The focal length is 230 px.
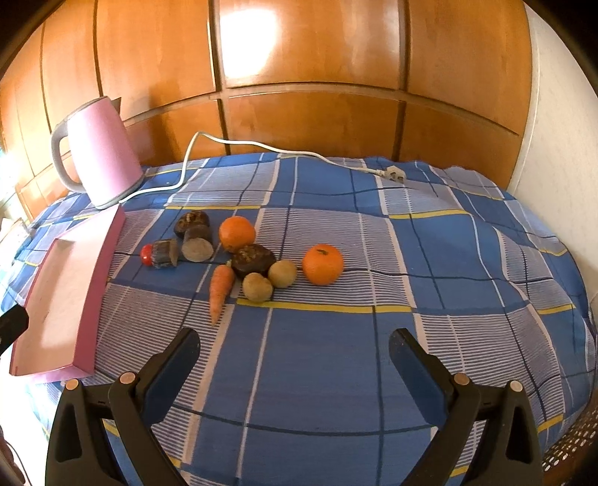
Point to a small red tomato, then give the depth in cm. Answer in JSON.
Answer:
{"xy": [147, 254], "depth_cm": 23.1}

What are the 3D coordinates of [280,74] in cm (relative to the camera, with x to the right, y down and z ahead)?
(-2.6, -37.5, 35.2)

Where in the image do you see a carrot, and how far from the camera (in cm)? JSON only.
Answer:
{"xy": [220, 290], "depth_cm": 20.2}

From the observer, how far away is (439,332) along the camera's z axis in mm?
173

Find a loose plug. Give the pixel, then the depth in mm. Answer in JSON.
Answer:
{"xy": [391, 175], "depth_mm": 354}

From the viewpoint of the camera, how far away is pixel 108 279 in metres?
0.224

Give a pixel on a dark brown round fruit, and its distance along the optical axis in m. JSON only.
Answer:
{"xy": [253, 260], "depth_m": 0.217}

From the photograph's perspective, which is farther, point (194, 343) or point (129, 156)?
point (129, 156)

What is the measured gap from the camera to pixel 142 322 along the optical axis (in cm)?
18.7

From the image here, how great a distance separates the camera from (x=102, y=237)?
23.6cm

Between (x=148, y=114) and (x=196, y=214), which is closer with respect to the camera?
(x=196, y=214)

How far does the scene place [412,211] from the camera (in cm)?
29.2

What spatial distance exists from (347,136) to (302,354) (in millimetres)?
446

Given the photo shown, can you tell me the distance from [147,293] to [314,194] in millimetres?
266

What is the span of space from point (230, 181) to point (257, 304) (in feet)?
0.879

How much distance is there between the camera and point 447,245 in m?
0.255

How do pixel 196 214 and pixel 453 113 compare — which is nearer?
pixel 196 214

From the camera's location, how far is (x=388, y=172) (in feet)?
1.177

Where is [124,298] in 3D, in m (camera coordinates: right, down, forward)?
(-0.191, 0.042, 0.206)

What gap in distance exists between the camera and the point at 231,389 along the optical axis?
14.7 centimetres

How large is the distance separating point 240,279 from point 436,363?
0.609ft

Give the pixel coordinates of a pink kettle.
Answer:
(101,153)
